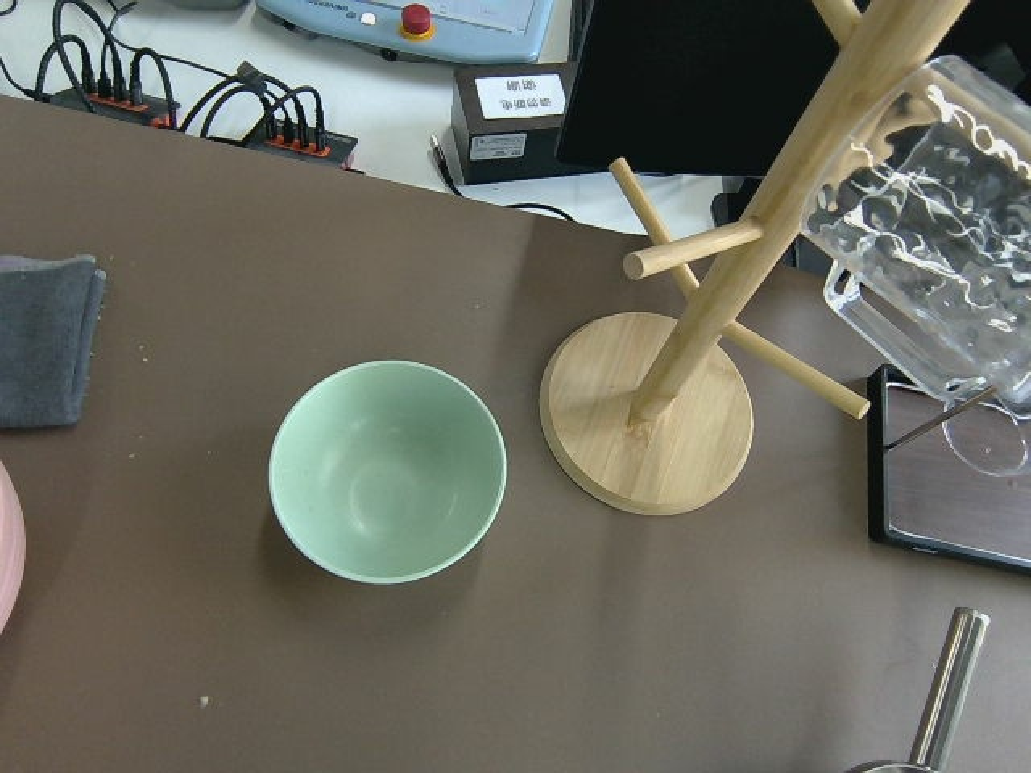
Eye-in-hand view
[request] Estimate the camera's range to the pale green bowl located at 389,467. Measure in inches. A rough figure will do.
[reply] Maybe 19 inches.
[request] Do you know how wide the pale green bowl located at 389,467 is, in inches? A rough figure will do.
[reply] About 5 inches.
